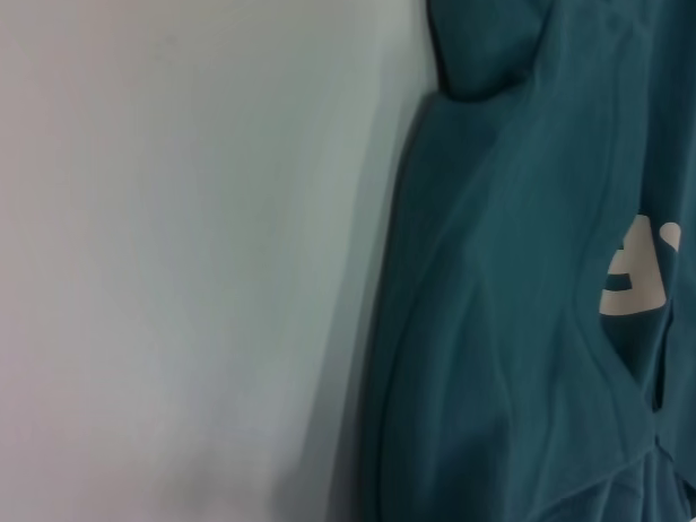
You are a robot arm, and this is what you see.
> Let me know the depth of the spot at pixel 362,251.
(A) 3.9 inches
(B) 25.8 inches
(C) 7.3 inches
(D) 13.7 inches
(C) 7.3 inches
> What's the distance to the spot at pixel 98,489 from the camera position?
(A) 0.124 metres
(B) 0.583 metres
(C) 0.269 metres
(A) 0.124 metres
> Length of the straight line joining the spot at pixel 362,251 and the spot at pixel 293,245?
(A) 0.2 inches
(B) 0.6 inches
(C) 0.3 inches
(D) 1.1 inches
(D) 1.1 inches
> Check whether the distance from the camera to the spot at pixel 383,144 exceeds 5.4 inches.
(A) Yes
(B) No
(A) Yes
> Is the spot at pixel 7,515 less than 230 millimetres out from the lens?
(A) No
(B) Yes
(B) Yes
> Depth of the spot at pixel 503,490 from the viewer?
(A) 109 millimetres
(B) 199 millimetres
(B) 199 millimetres
